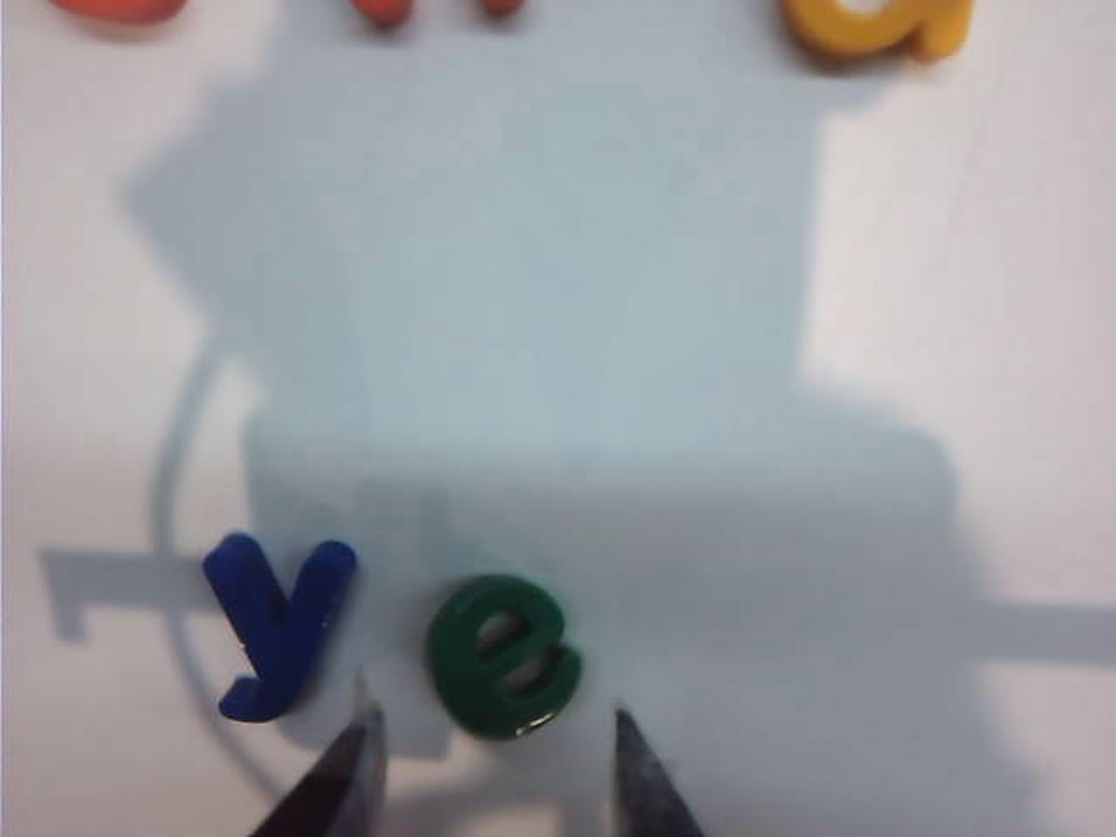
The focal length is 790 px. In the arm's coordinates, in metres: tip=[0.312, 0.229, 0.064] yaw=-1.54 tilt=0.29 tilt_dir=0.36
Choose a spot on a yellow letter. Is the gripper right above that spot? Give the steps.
Yellow letter: pixel (935, 25)
Spot straight below the gripper: (532, 602)
Gap right in the picture: about 0.049 m
Gap up in the picture: about 0.082 m
Picture right, in the arm's axes = (cos(yaw), sin(yaw)) = (cos(-1.54), sin(-1.54)) = (0.031, -1.000)
Picture up, in the arm's axes = (-sin(yaw), cos(yaw)) = (1.000, 0.031)
Move = gap right * picture right + gap up * picture up = 0.049 * (0.031, -1.000) + 0.082 * (1.000, 0.031) = (0.084, -0.046) m
New position = tip + move = (0.312, 0.229) + (0.084, -0.046) = (0.396, 0.183) m
Length of the move = sqrt(0.084^2 + (-0.046)^2) = 0.096 m
Lined up (within 0.02 m)? 0.096 >= 0.02, so no
